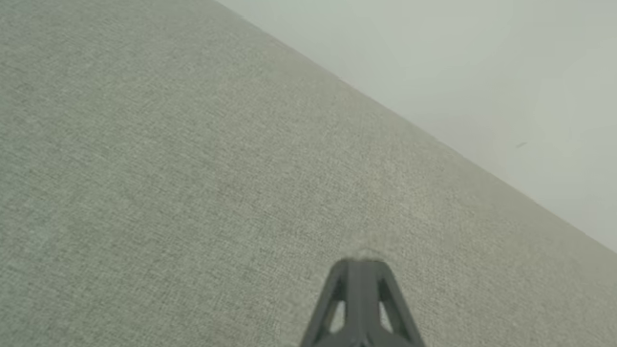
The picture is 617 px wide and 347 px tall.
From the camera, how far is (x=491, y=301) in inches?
10.38

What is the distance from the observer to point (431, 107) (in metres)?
0.63

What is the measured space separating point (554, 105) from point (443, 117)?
14.2 centimetres

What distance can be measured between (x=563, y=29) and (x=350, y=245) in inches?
18.69

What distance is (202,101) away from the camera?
288mm

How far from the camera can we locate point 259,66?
36.9cm

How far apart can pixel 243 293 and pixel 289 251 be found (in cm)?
3.6

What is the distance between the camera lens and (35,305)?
0.16m

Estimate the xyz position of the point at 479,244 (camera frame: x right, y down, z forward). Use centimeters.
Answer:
(11.9, 4.8, 31.0)

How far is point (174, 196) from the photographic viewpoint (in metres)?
0.22

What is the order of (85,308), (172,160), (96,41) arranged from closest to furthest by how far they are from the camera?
(85,308)
(172,160)
(96,41)

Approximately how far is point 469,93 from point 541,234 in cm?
28.0

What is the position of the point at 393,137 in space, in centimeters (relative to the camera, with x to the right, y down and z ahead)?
(7.1, -2.9, 38.8)

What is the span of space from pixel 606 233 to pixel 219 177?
2.159 ft

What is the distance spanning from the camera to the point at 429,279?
9.89 inches

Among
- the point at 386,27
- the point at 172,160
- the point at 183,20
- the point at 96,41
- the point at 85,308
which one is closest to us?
the point at 85,308

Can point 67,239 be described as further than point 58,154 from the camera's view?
No

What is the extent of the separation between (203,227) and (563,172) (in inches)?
23.22

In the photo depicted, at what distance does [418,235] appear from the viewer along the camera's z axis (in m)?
0.28

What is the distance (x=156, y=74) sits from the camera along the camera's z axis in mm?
291

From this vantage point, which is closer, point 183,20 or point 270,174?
point 270,174

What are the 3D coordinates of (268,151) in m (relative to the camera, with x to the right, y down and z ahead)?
(-0.022, -0.012, 0.277)
